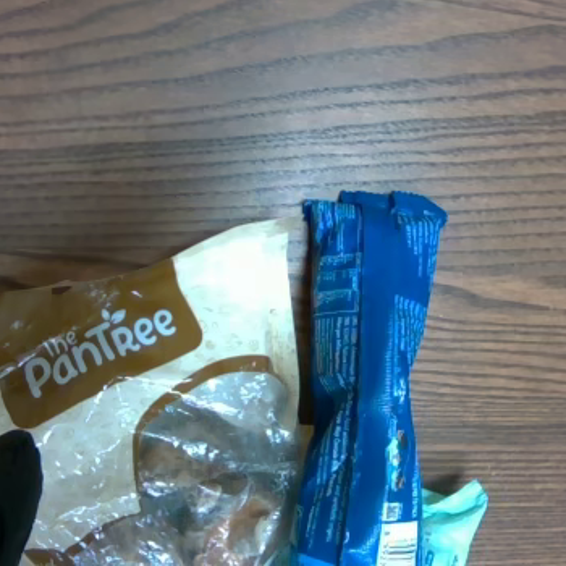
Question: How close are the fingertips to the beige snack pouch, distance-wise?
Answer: 4.3 inches.

